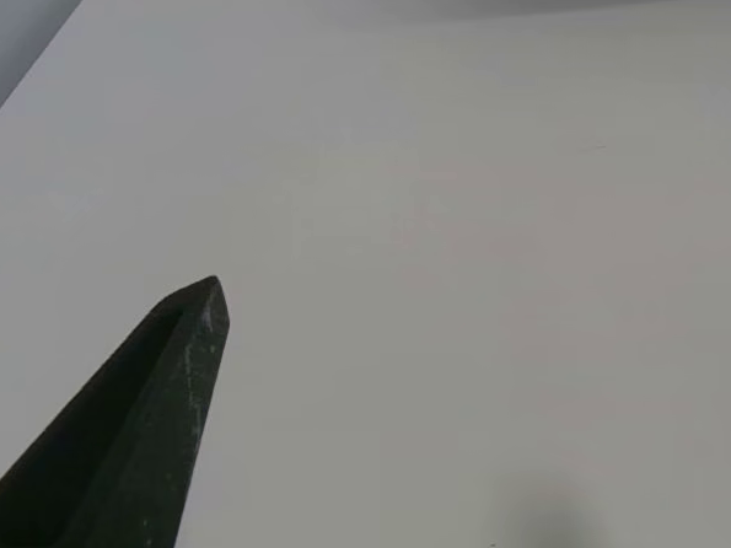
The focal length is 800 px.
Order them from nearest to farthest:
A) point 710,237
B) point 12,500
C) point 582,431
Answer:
point 12,500 → point 582,431 → point 710,237

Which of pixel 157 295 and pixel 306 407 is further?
pixel 157 295

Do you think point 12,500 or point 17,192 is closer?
point 12,500

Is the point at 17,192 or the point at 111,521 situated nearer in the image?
the point at 111,521

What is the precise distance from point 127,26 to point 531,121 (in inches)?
10.08

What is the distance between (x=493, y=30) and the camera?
0.40 metres

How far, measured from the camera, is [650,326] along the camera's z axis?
0.23 m

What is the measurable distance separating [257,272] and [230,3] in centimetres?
24.6

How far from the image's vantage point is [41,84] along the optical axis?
0.43 meters

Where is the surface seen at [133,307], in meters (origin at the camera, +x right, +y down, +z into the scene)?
(-0.079, 0.012, 0.282)

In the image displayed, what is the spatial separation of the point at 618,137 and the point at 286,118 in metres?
0.14

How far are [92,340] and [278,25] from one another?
232 mm

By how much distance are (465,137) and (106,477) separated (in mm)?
266

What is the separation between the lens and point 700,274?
245 millimetres

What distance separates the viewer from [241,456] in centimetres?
22.4

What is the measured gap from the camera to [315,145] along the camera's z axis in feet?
1.12

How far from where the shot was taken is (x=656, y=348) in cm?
22.5

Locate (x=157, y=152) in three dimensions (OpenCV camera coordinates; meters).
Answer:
(-0.088, -0.051, 0.357)

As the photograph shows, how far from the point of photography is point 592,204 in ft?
0.92

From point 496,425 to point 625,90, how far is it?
0.611ft

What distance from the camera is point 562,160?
0.30 metres

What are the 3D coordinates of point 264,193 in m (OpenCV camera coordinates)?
(-0.038, -0.031, 0.321)

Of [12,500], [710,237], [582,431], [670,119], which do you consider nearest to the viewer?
[12,500]
